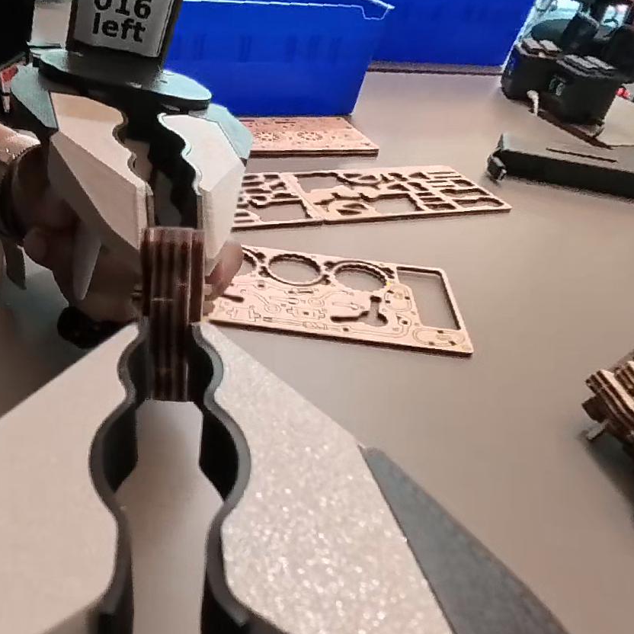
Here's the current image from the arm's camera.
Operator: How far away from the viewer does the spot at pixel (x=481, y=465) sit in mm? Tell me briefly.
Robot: Roughly 292 millimeters from the viewpoint.
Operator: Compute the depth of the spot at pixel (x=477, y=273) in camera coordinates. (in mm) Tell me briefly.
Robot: 450 millimeters.
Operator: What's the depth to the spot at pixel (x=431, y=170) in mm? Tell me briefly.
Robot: 603 millimeters, roughly.
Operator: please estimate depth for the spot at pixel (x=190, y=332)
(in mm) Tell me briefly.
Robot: About 128 millimeters.
